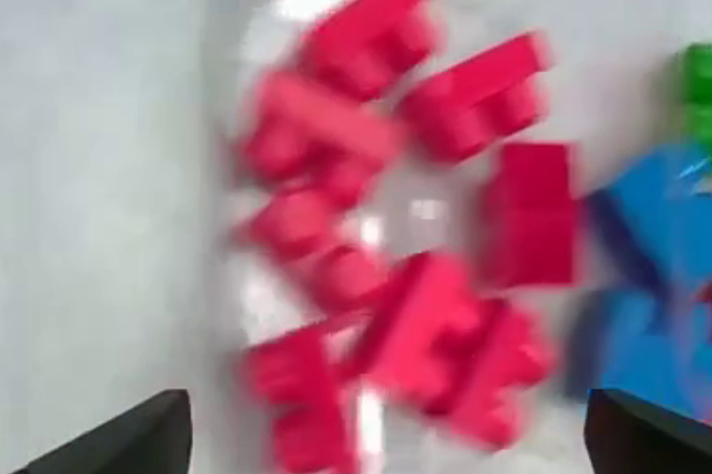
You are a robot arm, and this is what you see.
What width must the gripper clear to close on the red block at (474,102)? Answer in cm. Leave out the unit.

4

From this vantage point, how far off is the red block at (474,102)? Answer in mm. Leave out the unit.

268

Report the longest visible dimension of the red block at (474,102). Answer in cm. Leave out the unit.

6

